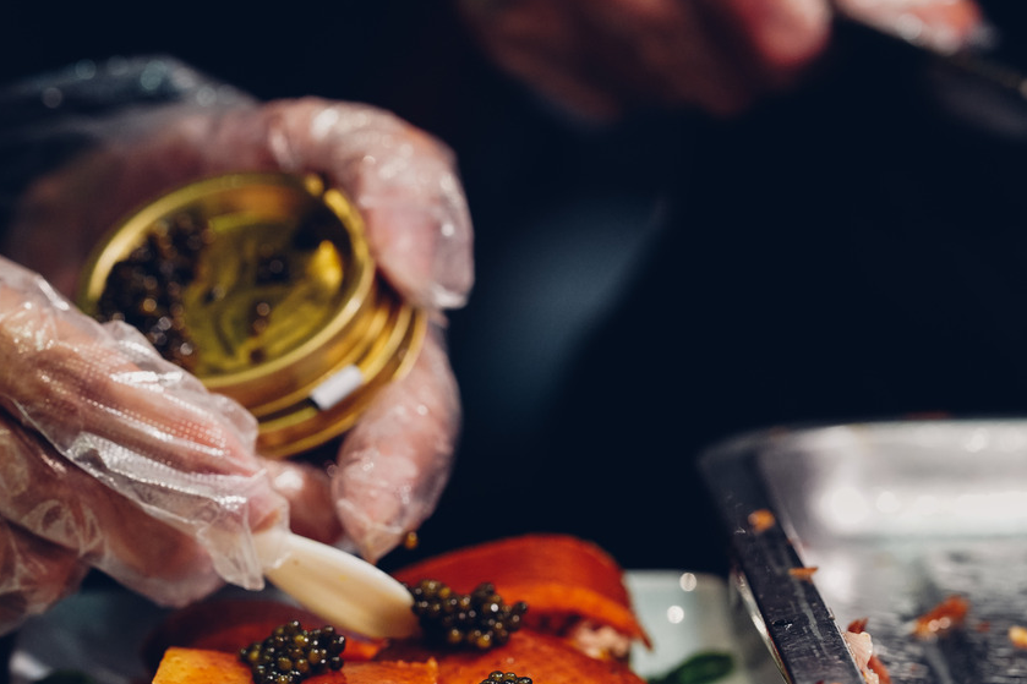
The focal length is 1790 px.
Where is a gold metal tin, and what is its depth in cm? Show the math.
Position in the image: (288, 317)
Edge pixels: (154, 200), (378, 392)
Size in the image = sqrt((378 - 154)**2 + (392 - 200)**2) = 295 px
Actual size ~ 8.7 cm
Depth = focal length * actual size / size in the image = 1790 * 8.7 / 295 = 52.8 cm
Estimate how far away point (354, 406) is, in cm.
50.5
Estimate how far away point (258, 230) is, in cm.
56.2
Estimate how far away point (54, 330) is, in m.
0.460
